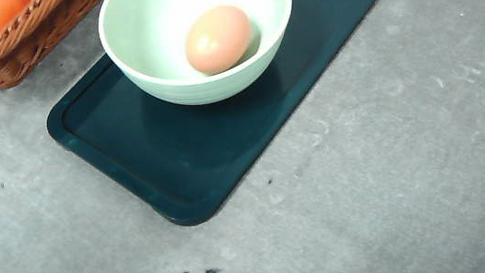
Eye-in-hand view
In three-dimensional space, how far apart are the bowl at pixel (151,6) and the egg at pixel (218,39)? Estimated: 6.8cm.
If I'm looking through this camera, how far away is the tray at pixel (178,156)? Somewhere near 30.9cm.
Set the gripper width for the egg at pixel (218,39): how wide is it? Roughly 5.3cm.
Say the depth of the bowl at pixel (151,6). Close to 32.3cm.
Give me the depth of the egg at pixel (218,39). It's about 29.4cm away.
